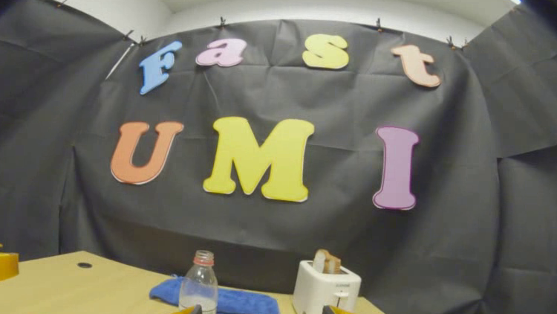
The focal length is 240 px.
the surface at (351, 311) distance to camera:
0.439 metres
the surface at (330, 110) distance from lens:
0.859 metres
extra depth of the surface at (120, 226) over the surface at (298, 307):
0.246 metres
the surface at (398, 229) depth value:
0.672 metres
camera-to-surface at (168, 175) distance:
0.842 metres
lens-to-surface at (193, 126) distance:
0.912 metres
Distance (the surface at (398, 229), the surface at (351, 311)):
0.351 metres
